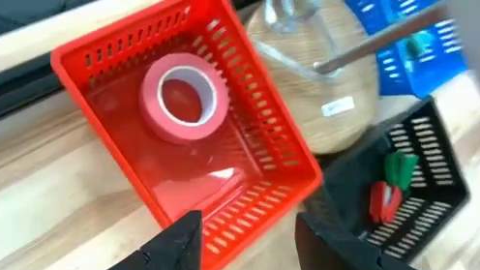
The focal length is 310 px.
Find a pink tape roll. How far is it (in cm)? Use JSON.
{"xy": [185, 67], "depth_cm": 22.2}
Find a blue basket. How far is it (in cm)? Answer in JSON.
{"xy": [435, 71], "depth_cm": 31.7}
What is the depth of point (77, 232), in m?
0.223
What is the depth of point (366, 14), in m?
0.278
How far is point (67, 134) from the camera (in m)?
0.220
